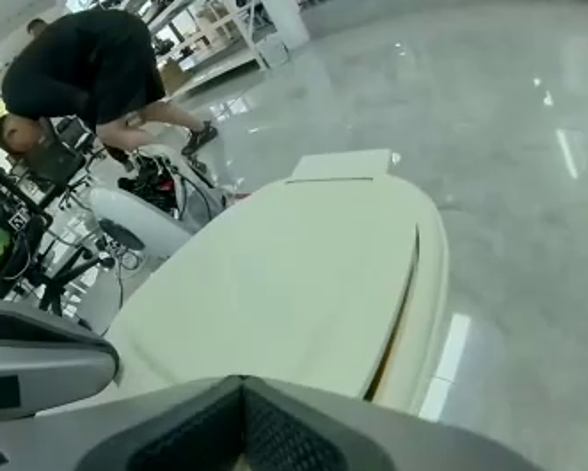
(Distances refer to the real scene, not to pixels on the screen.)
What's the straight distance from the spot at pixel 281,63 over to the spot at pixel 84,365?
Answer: About 266.5 cm apart.
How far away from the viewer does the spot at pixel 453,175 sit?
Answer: Depth: 69.7 cm.
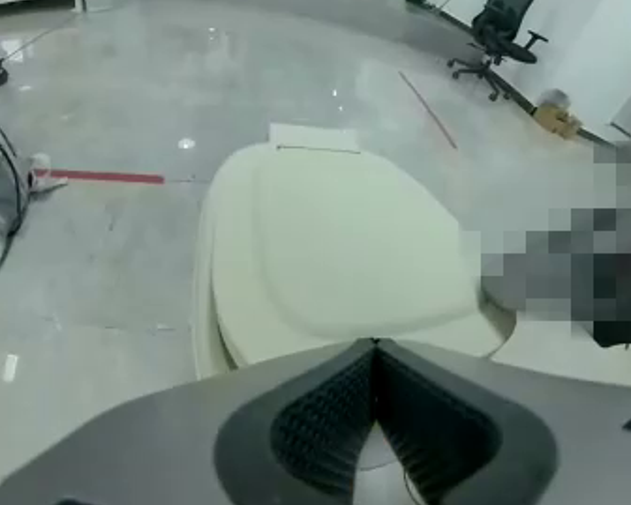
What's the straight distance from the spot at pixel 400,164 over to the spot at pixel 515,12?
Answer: About 222.7 cm apart.
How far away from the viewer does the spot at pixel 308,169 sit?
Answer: Depth: 25.8 cm.
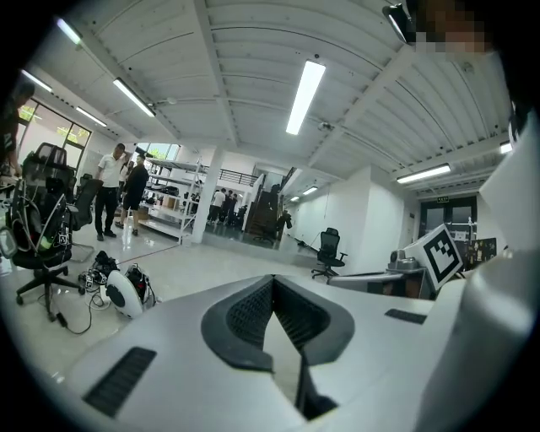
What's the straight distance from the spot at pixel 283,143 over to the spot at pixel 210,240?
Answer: About 298.5 cm apart.
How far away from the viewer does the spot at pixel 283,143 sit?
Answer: Depth: 273.9 cm.
